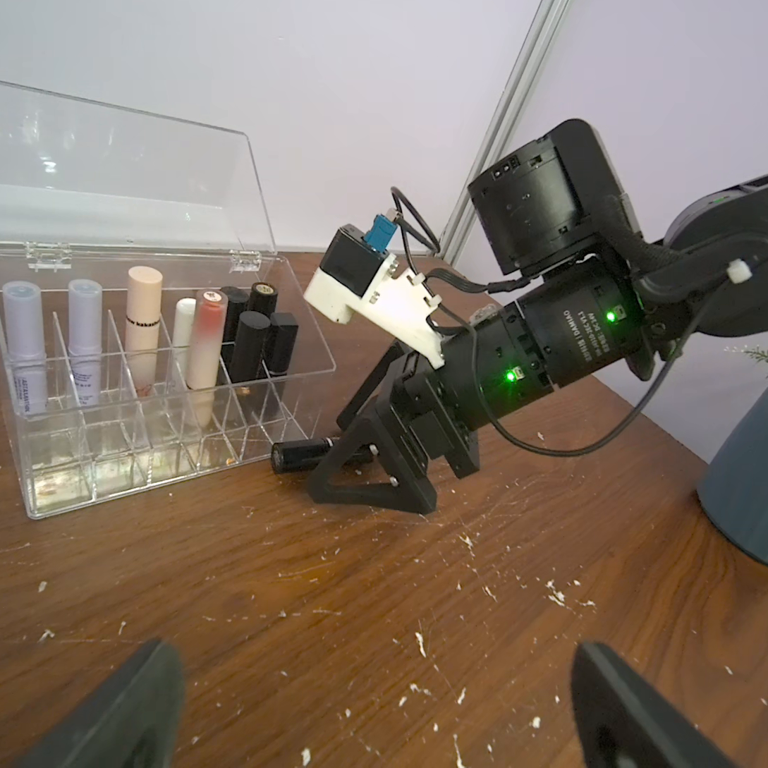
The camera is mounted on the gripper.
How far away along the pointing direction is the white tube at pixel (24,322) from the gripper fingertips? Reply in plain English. To be level with the white tube at pixel (24,322), the gripper must still advance 0.182m.
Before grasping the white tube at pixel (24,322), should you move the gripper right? No
